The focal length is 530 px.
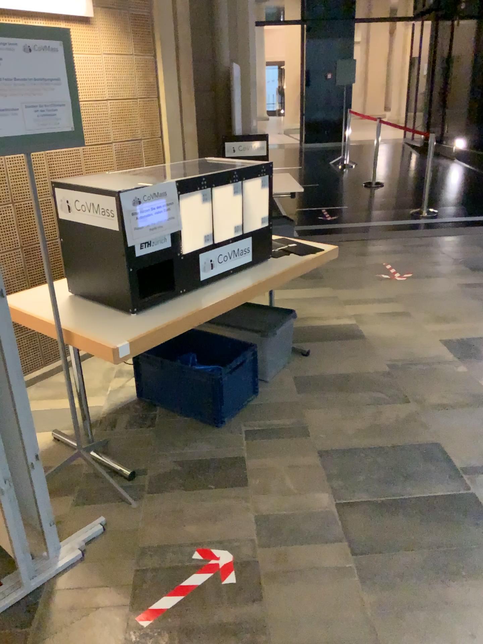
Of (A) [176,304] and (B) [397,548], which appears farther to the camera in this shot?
(A) [176,304]

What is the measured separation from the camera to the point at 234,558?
1955 mm

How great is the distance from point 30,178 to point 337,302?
2.47m

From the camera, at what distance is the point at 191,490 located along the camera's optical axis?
2312 millimetres

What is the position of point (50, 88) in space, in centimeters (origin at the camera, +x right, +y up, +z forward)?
(-66, 79, 185)

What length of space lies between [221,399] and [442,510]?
3.73 feet

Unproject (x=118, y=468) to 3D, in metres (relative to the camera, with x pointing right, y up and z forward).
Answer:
(-0.56, -0.70, 2.45)

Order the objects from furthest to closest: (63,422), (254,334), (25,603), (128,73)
(128,73) → (254,334) → (63,422) → (25,603)

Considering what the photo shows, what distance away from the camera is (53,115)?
1874 millimetres

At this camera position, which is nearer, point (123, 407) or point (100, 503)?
point (100, 503)

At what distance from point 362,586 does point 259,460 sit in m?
0.79

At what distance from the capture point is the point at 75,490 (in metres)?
2.30

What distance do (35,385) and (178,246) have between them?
1.48 metres

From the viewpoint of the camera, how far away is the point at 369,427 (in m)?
2.69

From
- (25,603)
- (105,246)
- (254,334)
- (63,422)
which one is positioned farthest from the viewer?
(254,334)

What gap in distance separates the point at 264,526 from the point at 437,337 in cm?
209

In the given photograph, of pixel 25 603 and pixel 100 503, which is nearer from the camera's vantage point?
pixel 25 603

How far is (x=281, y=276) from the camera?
9.00 ft

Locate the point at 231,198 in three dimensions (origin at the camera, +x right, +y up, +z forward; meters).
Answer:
(-0.04, 0.57, 2.60)

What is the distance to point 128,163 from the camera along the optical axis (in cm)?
356

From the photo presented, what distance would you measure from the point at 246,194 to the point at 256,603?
5.95 ft

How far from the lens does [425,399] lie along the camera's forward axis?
291 cm

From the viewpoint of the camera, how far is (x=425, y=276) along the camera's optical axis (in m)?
4.84
